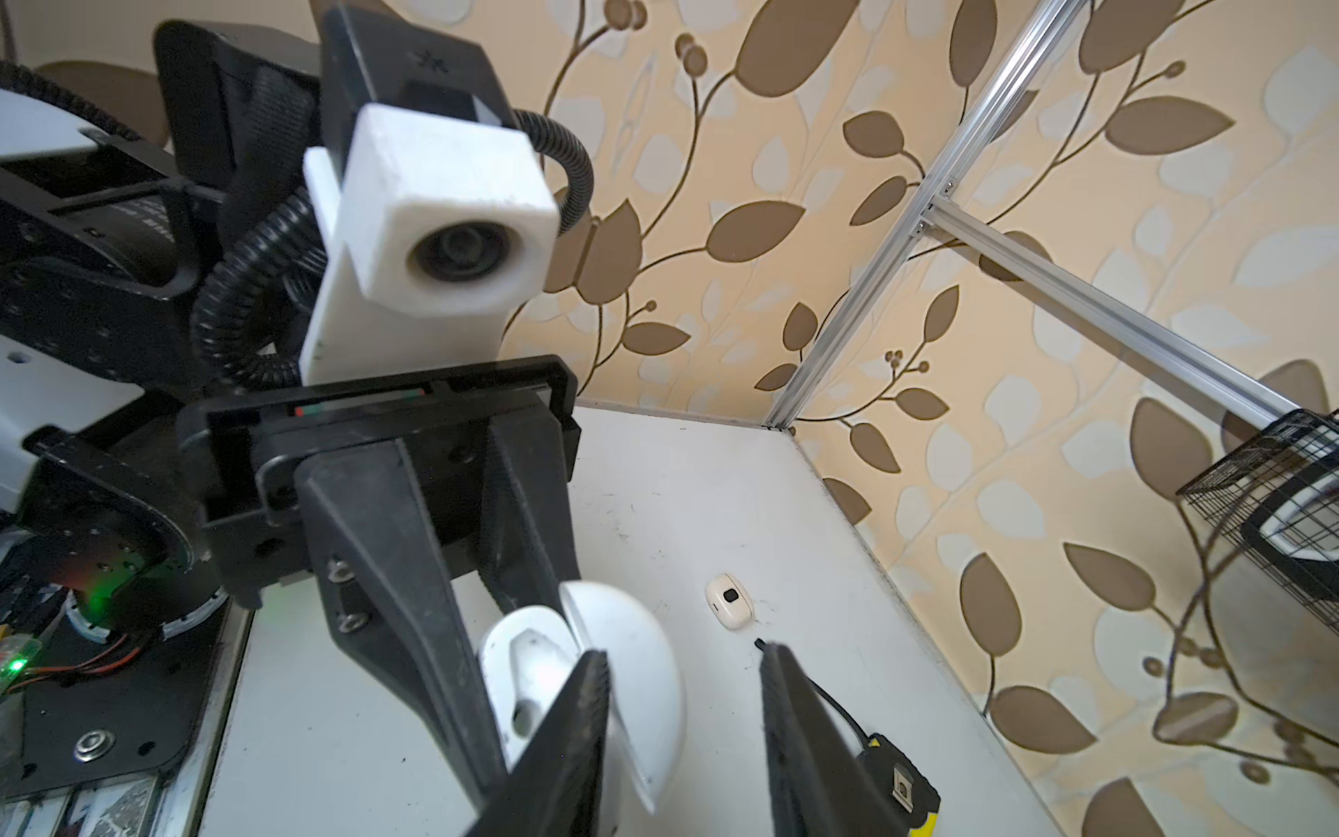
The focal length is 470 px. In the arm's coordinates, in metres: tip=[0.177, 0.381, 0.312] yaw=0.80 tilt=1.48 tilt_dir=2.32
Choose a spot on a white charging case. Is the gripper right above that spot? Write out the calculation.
White charging case: at (530, 667)
Going straight down, the gripper lands at: (661, 700)
Error right in the image: about -0.027 m
Error up in the image: about 0.007 m
Image right, in the arm's axes = (cos(yaw), sin(yaw)) = (cos(0.80), sin(0.80)) = (0.697, 0.717)
Image up, in the arm's axes = (-sin(yaw), cos(yaw)) = (-0.717, 0.697)
Move = error right * image right + error up * image up = -0.027 * (0.697, 0.717) + 0.007 * (-0.717, 0.697) = (-0.024, -0.014) m
New position = tip + move = (0.177, 0.381) + (-0.024, -0.014) = (0.153, 0.367) m
Length of the move = sqrt((-0.024)^2 + (-0.014)^2) = 0.028 m
Lined up (within 0.02 m)? 0.028 >= 0.02, so no
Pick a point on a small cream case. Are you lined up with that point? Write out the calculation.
Small cream case: at (729, 600)
Going straight down, the gripper lands at: (661, 700)
Error right in the image: about 0.195 m
Error up in the image: about 0.262 m
Image right, in the arm's axes = (cos(yaw), sin(yaw)) = (cos(0.80), sin(0.80)) = (0.697, 0.717)
Image up, in the arm's axes = (-sin(yaw), cos(yaw)) = (-0.717, 0.697)
Move = error right * image right + error up * image up = 0.195 * (0.697, 0.717) + 0.262 * (-0.717, 0.697) = (-0.052, 0.322) m
New position = tip + move = (0.177, 0.381) + (-0.052, 0.322) = (0.125, 0.703) m
Length of the move = sqrt((-0.052)^2 + 0.322^2) = 0.326 m
Lined up (within 0.02 m)? 0.326 >= 0.02, so no
